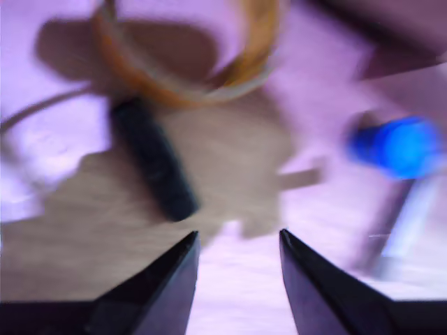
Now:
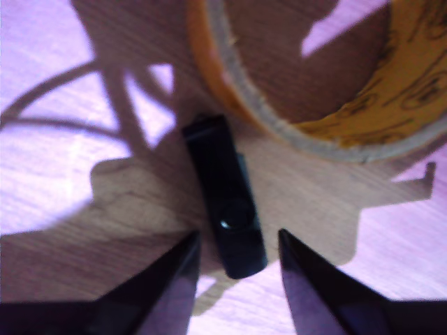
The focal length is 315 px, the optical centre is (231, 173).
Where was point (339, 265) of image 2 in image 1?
[257, 203]
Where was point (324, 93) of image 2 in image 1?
[212, 74]
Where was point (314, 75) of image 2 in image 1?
[202, 61]
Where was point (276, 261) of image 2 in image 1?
[208, 207]
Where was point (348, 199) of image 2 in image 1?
[250, 150]
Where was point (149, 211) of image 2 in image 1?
[97, 182]
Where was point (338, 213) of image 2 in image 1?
[246, 162]
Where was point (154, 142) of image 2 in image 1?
[91, 126]
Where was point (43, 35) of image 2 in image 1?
out of view
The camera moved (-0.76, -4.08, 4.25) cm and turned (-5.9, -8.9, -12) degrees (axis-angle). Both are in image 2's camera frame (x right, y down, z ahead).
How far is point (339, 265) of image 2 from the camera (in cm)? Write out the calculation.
Same point in image 1: (257, 203)
Lens distortion: small
With the camera's turn undone = (257, 203) rotated by (5.9, 8.9, 12) degrees = (303, 181)
Shift in y = 181 - 265 = -84 px
Pixels from centre = 181 - 173 = 8 px
Depth = (focal length * move down - pixels from centre * move ahead) / shift = (315 * (-4.08) - 8 * 4.25) / (-84) = (-1285.2 - 34) / (-84) = -1319.2 / (-84) = 15.7 cm
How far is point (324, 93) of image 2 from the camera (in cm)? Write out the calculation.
Same point in image 1: (212, 74)
Lens distortion: small
With the camera's turn undone = (212, 74) rotated by (5.9, 8.9, 12) degrees = (287, 40)
Shift in y = 40 - 93 = -53 px
Pixels from centre = 40 - 173 = -133 px
Depth = (focal length * move down - pixels from centre * move ahead) / shift = (315 * (-4.08) - (-133) * 4.25) / (-53) = (-1285.2 - (-565.25)) / (-53) = -719.95 / (-53) = 13.6 cm
